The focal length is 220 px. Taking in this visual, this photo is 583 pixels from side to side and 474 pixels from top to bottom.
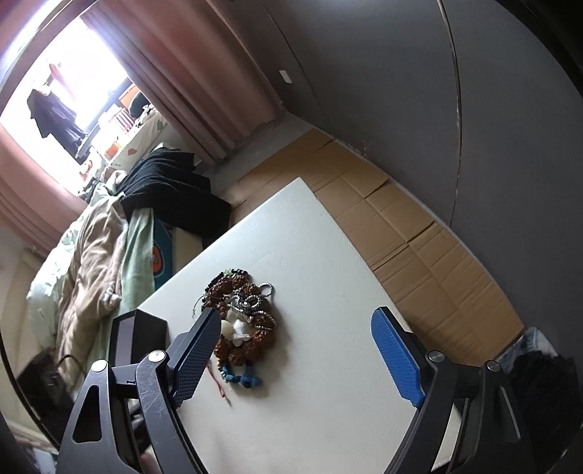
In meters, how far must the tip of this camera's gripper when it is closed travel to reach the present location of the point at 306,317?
0.08

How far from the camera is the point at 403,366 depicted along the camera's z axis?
0.234 feet

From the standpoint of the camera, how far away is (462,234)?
0.53 m

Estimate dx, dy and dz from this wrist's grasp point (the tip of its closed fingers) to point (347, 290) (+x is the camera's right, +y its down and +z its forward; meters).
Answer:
(0.047, -0.001, 0.069)

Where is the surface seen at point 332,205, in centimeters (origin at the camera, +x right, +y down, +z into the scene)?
(14.6, -17.6, 84.6)

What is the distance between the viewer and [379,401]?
13.9 centimetres

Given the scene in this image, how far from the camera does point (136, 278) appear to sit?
0.47 m

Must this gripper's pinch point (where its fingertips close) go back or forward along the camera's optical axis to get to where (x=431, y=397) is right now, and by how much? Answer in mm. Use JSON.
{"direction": "back", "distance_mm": 80}

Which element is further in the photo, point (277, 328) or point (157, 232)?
point (157, 232)

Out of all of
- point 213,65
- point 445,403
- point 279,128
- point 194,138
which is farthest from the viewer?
point 279,128

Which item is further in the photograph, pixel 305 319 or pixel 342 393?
pixel 305 319

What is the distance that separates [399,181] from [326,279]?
69.9cm

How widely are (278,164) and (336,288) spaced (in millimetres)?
1088

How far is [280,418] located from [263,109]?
163.4 cm

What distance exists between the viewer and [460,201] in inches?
18.10

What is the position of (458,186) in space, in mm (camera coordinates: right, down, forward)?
(408, -160, 433)

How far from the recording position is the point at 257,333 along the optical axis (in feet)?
0.67

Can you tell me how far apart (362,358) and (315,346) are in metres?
0.04

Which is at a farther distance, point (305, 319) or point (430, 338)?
point (430, 338)

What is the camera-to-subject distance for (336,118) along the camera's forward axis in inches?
33.45

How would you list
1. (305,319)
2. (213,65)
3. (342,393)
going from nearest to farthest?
(342,393)
(305,319)
(213,65)

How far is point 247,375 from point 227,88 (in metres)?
1.55

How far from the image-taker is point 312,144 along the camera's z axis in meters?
1.11

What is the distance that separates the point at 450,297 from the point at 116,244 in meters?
1.01

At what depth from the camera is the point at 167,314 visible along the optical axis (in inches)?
12.16

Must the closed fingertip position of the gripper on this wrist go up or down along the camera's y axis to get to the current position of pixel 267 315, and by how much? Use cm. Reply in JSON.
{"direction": "down", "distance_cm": 2.5}

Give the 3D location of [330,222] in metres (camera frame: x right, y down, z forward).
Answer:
(0.039, -0.031, 0.242)
